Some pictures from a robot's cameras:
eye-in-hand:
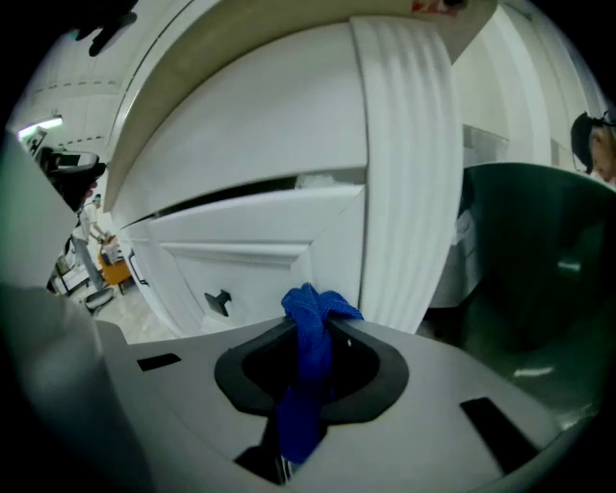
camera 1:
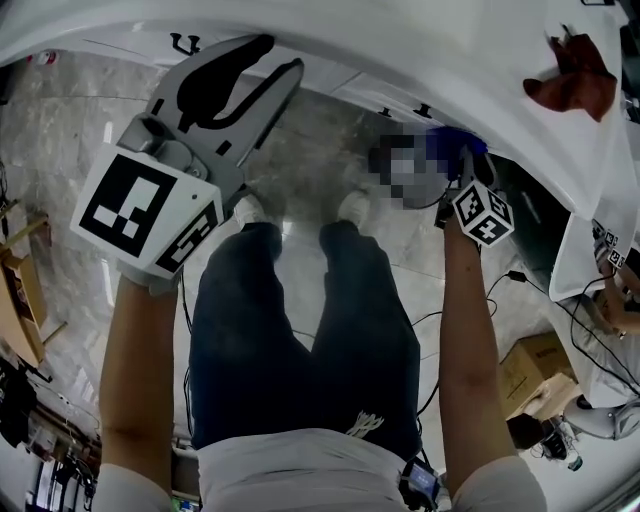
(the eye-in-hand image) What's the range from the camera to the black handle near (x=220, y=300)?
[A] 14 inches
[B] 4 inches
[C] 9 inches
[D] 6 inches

[D]

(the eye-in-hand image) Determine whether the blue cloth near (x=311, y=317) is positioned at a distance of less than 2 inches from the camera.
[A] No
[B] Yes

[A]

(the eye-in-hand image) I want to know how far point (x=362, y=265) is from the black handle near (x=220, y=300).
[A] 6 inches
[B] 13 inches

[A]

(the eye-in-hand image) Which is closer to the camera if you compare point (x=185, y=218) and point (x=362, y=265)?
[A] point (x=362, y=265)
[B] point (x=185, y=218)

[A]

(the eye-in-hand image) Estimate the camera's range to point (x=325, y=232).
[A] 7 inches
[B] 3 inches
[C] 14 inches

[B]

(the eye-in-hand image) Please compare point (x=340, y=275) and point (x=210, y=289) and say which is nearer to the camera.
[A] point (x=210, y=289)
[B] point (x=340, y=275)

[B]

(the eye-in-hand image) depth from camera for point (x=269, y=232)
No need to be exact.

4 inches

